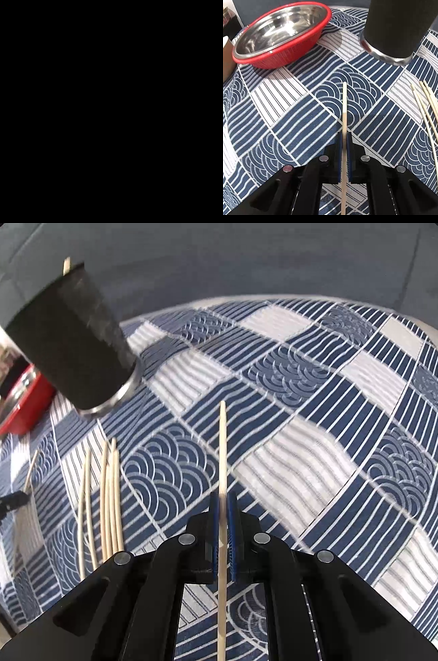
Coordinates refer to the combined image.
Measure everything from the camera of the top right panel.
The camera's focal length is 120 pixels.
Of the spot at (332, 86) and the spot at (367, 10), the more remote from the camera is the spot at (367, 10).
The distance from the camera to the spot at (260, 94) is 6.2 in.
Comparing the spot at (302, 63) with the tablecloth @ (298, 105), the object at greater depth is the spot at (302, 63).
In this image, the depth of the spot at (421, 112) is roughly 5.5 in.
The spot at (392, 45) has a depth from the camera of 5.6 in.
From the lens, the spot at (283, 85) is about 6.3 in away.
